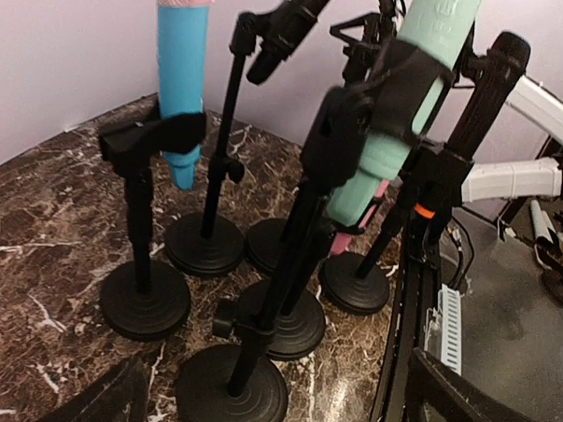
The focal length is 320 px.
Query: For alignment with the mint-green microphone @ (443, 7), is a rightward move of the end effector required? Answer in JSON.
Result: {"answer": true}
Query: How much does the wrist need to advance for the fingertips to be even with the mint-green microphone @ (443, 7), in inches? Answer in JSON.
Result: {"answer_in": 3.1}
